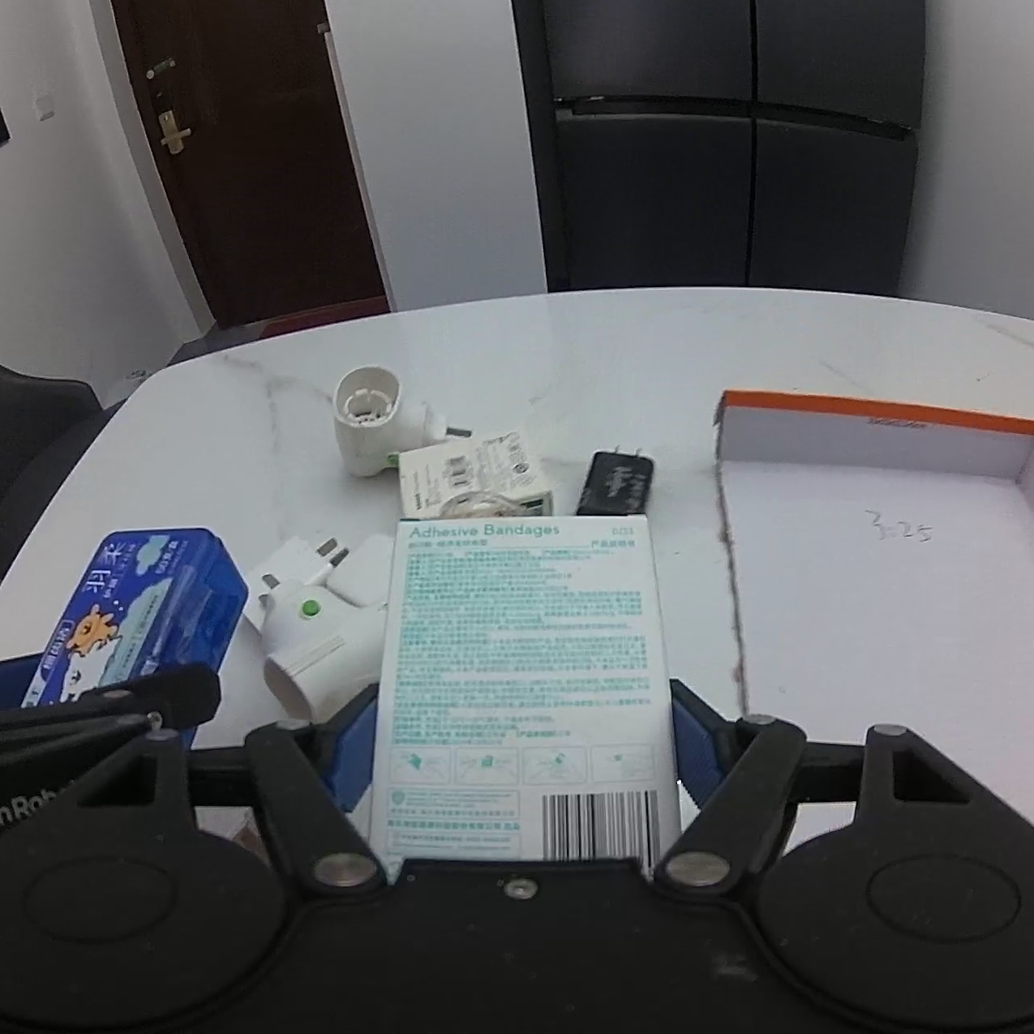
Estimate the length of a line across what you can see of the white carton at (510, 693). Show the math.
Actual size ≈ 6.2 cm
Edges: (379, 693), (669, 693)
Apparent size = 669 - 379 = 290 px
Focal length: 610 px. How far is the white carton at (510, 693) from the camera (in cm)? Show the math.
Depth = focal length × actual size / apparent size = 610 × 6.2 / 290 = 13.0 cm
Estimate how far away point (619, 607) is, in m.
0.134
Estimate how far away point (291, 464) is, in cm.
39.0
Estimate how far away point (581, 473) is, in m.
0.350
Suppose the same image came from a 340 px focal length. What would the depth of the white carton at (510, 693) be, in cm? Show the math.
Depth = focal length × actual size / apparent size = 340 × 6.2 / 290 = 7.3 cm
